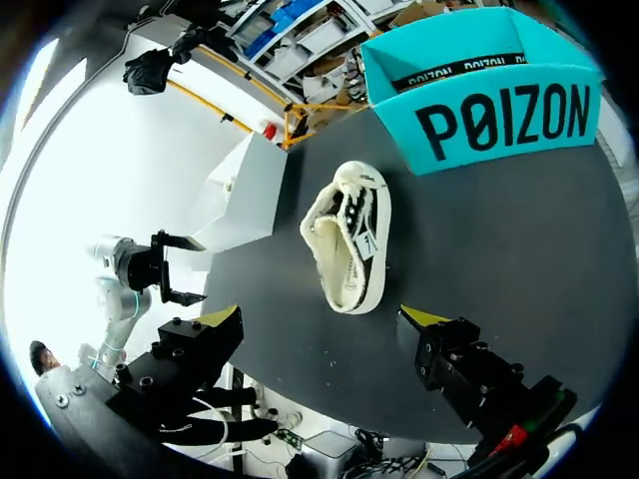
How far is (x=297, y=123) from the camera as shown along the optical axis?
2117 millimetres

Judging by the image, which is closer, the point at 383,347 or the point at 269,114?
the point at 383,347

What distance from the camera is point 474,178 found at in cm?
24.5

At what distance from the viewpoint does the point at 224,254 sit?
0.705m

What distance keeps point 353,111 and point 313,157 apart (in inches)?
58.06

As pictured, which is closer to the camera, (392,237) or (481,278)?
(481,278)

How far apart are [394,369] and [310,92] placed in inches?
100.93

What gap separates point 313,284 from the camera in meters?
0.387

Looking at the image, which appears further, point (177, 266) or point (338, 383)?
point (177, 266)

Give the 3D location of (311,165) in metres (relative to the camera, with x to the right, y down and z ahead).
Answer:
(-0.024, -0.188, 0.533)

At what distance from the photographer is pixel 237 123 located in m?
1.314

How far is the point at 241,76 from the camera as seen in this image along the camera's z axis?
1.580 m

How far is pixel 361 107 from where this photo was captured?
1547 mm

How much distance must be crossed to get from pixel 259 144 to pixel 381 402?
66.4 cm

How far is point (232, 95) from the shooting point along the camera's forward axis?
1.706m

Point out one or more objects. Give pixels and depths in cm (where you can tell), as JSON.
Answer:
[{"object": "shoe", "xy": [350, 239], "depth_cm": 26.4}, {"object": "box", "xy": [489, 99]}]

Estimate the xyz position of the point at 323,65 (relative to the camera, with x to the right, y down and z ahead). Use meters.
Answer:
(0.040, -1.829, 1.704)

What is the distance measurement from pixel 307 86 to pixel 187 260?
2.157m
